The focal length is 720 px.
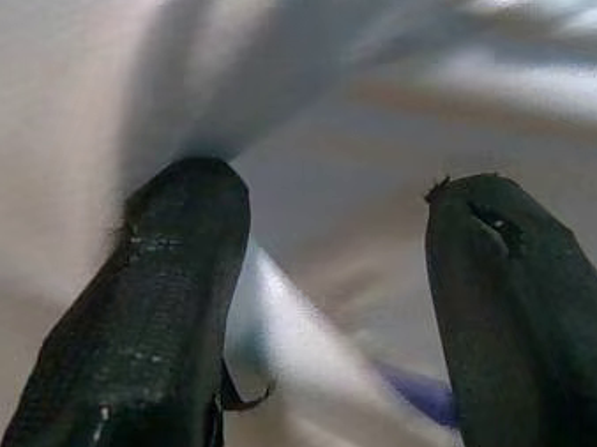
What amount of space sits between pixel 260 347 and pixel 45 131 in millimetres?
42

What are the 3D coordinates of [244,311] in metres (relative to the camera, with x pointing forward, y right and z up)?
(0.103, -0.008, -0.012)

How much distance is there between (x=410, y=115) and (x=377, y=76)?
0.034 feet

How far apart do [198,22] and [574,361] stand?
0.175 ft

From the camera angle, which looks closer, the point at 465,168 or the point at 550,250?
the point at 550,250

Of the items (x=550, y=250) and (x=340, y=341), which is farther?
(x=340, y=341)

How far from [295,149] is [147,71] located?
24 mm

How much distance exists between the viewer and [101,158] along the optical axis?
0.090m

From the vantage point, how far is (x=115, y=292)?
0.224 ft

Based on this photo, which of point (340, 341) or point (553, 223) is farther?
point (340, 341)

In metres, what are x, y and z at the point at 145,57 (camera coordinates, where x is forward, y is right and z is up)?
(0.083, -0.018, 0.020)

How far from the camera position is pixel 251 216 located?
98 millimetres

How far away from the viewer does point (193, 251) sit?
0.243 feet

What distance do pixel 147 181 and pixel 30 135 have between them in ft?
0.064

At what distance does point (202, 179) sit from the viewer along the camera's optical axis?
0.084 m

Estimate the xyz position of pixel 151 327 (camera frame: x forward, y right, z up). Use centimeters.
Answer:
(6.5, -1.3, -0.9)

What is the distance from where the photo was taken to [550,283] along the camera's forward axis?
0.229ft

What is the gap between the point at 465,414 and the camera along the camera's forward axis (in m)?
0.083

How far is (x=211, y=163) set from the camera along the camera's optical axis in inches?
3.45

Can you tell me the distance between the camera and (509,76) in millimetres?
94
